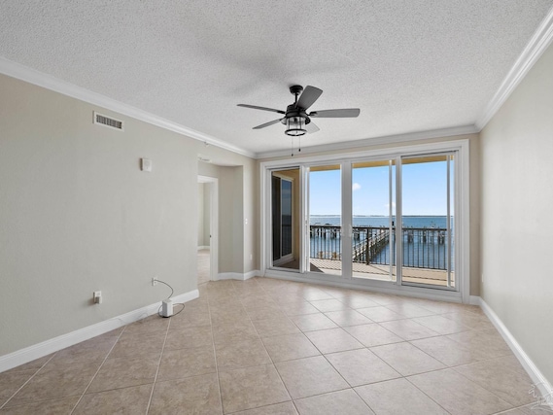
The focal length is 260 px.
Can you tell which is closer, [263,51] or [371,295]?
[263,51]

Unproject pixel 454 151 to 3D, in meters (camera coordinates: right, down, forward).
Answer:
(2.78, -0.88, 4.19)

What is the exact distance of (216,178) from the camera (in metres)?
5.43

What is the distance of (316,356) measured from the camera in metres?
2.52

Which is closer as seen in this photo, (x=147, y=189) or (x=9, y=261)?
(x=9, y=261)

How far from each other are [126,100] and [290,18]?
2.24 m

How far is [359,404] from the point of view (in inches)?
73.9

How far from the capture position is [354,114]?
2.62 metres

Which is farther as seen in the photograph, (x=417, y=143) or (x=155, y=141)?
(x=417, y=143)

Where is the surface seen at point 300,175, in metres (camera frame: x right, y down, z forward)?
(0.49, -0.66, 5.44)

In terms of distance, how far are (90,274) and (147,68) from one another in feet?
7.28

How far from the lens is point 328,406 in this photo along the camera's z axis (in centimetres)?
185

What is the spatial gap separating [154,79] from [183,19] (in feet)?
3.21

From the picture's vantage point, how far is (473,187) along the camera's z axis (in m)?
3.97

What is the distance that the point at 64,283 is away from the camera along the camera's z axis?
2.63m

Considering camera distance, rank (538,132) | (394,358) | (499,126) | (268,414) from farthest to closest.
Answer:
(499,126) → (394,358) → (538,132) → (268,414)

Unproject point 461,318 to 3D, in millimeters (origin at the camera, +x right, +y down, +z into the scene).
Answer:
(2384, 1435, 3465)

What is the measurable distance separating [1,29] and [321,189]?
4.65 metres

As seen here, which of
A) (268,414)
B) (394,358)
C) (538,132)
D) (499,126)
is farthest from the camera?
(499,126)

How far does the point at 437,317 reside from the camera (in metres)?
3.50

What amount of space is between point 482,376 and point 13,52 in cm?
467

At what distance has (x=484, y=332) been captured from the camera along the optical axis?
3.03 meters

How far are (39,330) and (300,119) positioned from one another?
3244mm
